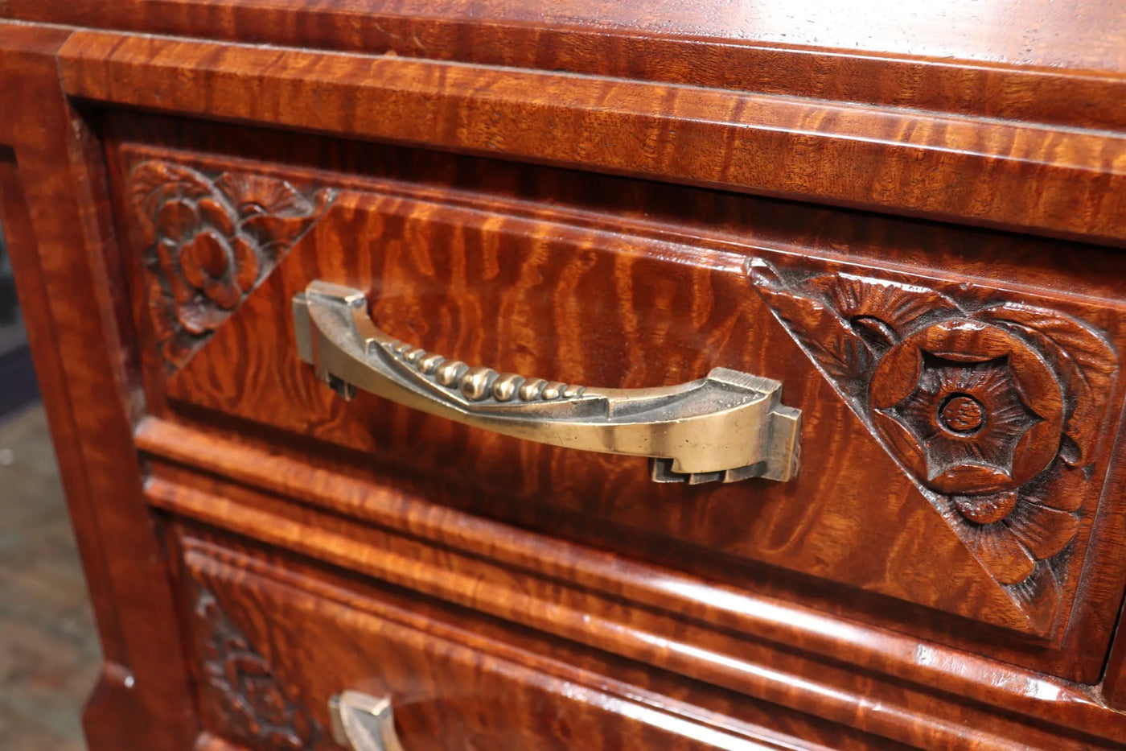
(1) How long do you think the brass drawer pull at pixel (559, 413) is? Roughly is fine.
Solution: Probably 141 mm.
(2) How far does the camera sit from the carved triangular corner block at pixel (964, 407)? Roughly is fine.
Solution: It's roughly 403 mm from the lens.
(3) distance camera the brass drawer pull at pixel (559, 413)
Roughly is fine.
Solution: 421 mm from the camera.
